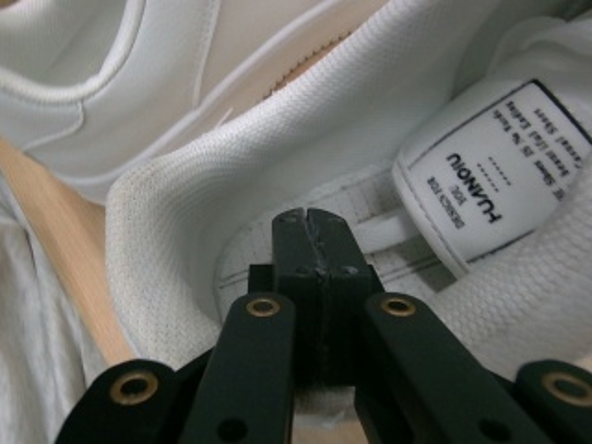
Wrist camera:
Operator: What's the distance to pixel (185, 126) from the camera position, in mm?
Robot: Roughly 171 millimeters.
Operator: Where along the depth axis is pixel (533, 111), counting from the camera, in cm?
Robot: The depth is 13.5 centimeters.
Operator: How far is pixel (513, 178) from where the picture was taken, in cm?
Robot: Looks like 13.3 centimeters.
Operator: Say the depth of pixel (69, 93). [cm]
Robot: Estimated at 13.4 centimeters.
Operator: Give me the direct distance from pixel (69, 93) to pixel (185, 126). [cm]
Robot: Close to 4.8 centimeters.
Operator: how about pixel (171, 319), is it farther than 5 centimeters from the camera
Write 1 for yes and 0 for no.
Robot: 1
